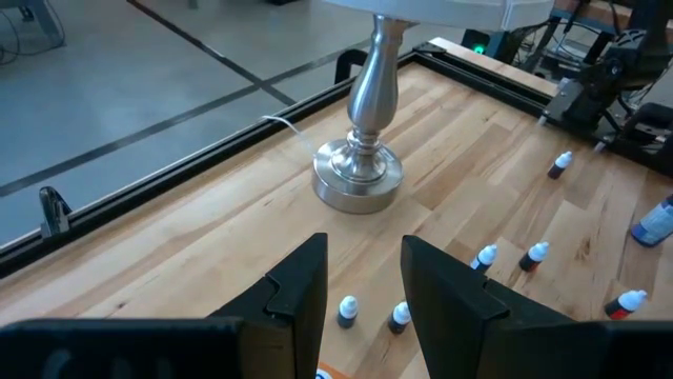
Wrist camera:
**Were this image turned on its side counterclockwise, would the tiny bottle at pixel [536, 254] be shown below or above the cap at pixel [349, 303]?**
Above

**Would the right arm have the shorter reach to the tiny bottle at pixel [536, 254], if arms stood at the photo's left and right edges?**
Yes

